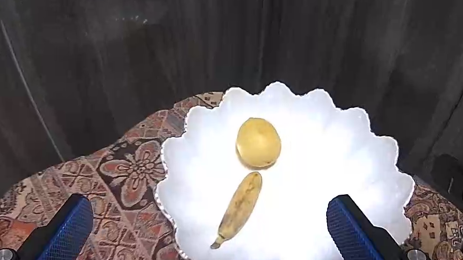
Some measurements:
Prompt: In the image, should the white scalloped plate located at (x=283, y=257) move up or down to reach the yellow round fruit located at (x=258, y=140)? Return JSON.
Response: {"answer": "up"}

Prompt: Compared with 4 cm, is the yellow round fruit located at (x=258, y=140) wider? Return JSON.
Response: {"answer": true}

